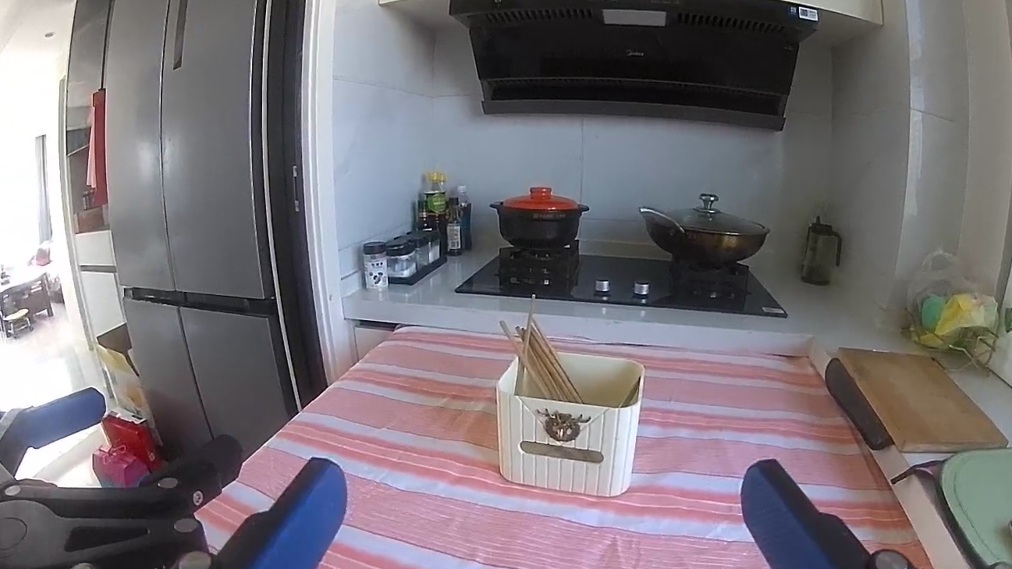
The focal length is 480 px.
closer to camera: the cutting board at (911, 392) or the red-lidded pot at (543, 220)? -> cutting board
Is the red-lidded pot at (543, 220)'s width under 30 cm? -> yes
Estimate the real-world distance between the red-lidded pot at (543, 220) and the cutting board at (911, 392). Report lengths in centimetres. -> 88.2
Give me the depth of the fridge at (188, 216). Report lengths in centimetres. -> 100.6
